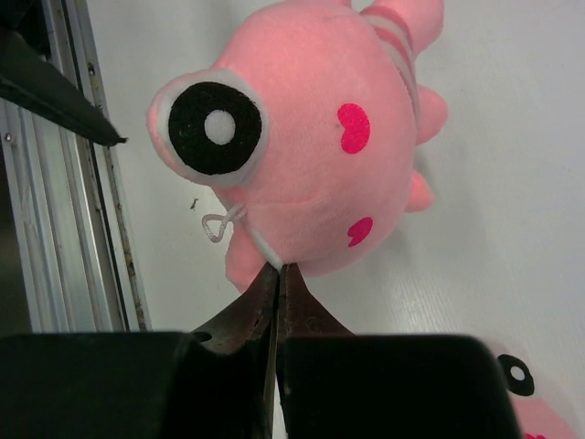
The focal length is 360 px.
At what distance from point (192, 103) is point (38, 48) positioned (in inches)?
16.28

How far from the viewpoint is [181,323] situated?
0.342 m

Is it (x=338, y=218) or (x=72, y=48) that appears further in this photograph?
(x=72, y=48)

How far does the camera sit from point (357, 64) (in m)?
0.122

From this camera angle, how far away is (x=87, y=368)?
32 mm

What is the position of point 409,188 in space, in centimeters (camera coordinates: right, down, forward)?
(4.8, -1.4, 14.9)

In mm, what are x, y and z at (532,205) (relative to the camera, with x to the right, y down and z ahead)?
(199, -14, 299)

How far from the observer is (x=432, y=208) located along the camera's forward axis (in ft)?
1.026

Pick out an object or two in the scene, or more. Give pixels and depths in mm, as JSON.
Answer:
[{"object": "pink striped toy", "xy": [311, 155], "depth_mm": 119}]

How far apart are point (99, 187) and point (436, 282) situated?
34.4cm

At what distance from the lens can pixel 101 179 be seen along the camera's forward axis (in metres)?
0.376

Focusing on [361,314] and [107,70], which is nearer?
[361,314]

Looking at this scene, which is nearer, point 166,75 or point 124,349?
point 124,349

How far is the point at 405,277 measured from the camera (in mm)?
311

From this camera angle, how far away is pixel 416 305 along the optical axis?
0.307 metres

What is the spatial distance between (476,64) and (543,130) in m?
0.081

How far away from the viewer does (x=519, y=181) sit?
30.3cm
